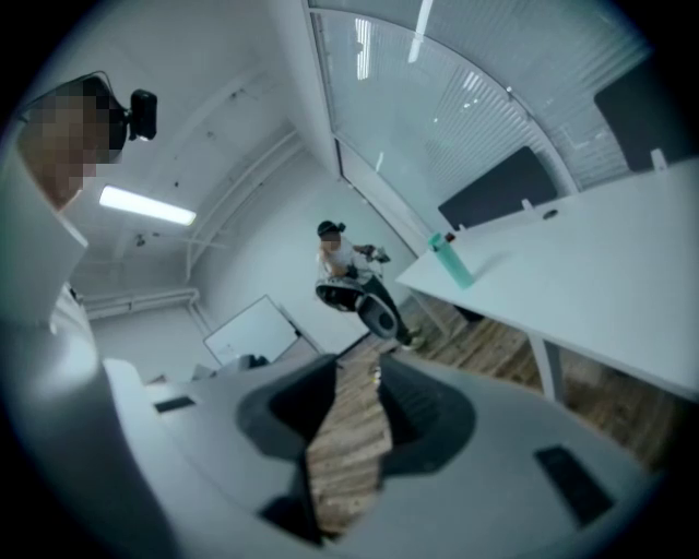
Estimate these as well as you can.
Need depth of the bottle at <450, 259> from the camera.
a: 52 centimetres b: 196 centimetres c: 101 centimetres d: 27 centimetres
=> a
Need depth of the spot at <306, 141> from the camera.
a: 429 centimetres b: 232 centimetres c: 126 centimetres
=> b
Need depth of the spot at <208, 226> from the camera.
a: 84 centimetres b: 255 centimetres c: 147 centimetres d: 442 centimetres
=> b
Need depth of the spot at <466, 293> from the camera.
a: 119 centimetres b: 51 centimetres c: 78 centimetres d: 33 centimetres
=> b
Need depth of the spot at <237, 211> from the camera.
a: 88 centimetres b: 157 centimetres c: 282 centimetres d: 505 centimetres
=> c
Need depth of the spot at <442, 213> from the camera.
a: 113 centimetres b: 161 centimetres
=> a
